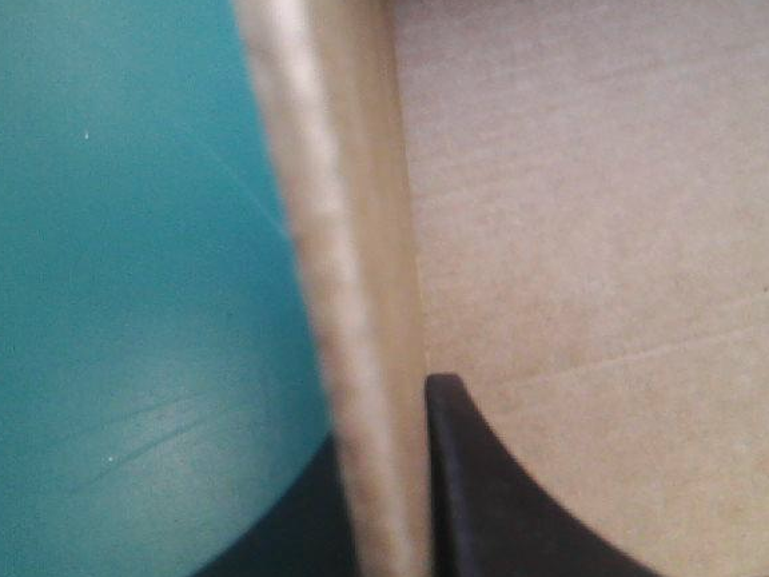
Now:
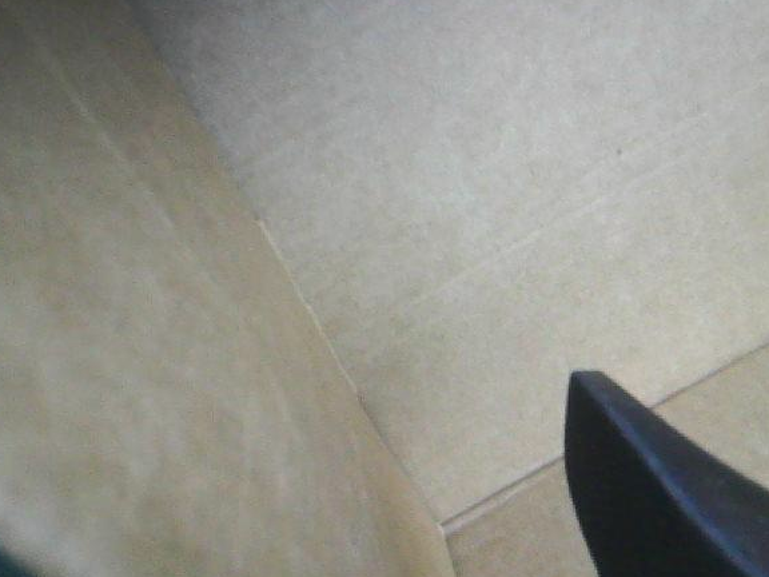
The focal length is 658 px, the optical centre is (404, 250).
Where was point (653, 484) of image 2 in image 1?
on the gripper
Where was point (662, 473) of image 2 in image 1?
on the gripper
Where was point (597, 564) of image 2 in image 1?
on the gripper
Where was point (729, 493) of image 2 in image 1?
on the gripper
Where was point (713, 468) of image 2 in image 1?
on the gripper
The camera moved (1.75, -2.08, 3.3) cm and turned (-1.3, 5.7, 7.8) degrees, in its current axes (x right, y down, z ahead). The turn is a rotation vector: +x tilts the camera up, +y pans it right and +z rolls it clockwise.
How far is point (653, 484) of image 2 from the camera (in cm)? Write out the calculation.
In image 1: it moves with the camera, so can't triangulate
Depth ≈ 8.2 cm
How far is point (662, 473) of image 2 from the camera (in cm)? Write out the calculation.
In image 1: it moves with the camera, so can't triangulate
Depth ≈ 8.2 cm
